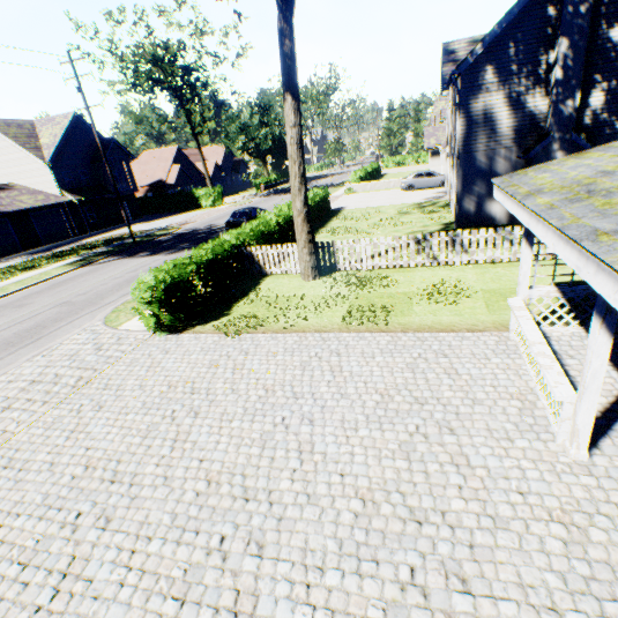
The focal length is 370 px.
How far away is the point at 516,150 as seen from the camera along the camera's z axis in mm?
17320

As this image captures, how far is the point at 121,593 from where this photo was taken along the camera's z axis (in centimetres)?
443

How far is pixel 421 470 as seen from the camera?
542 centimetres

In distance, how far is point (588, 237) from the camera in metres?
3.38

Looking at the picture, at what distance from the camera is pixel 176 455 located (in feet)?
21.6

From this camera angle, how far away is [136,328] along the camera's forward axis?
12402 millimetres

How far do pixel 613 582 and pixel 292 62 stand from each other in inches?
558

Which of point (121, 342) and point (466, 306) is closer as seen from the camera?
point (466, 306)

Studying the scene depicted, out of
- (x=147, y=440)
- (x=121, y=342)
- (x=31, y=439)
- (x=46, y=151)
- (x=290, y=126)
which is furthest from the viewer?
(x=46, y=151)

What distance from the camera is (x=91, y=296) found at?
681 inches

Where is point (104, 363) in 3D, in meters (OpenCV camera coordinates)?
(-5.73, 1.55, 10.52)

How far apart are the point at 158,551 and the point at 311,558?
82.8 inches

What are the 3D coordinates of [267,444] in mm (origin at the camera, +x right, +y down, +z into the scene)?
(-732, 2421, 6481)

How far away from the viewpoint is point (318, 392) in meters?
7.71

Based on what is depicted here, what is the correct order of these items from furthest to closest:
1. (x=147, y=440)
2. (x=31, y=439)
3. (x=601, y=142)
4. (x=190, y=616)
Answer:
(x=601, y=142) → (x=31, y=439) → (x=147, y=440) → (x=190, y=616)

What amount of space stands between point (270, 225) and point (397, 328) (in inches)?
453

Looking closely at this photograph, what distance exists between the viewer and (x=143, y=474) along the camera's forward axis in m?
6.27

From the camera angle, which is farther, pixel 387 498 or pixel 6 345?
pixel 6 345

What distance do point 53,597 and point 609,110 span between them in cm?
2299

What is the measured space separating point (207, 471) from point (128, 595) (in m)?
1.93

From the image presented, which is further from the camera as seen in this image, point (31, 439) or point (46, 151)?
point (46, 151)

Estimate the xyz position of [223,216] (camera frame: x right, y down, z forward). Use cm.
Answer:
(-837, -902, 3745)

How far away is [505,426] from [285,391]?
426 centimetres
